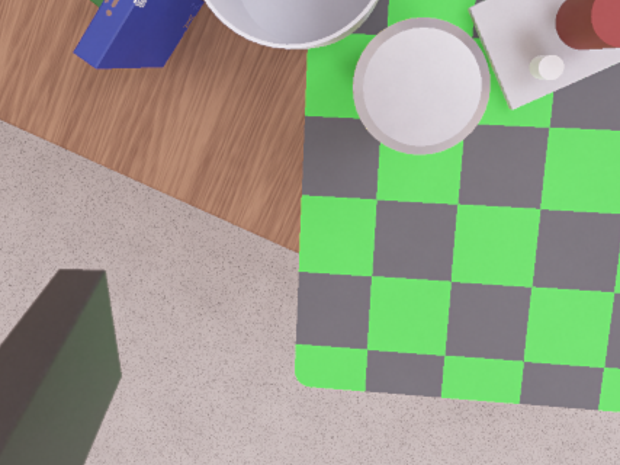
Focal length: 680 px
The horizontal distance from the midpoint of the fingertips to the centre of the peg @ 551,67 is 10 cm.
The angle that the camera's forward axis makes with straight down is 15°.
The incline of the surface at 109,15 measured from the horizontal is 0°.
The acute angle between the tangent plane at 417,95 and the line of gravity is 90°.
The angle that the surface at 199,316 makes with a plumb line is 90°.
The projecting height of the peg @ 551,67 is 2 cm.
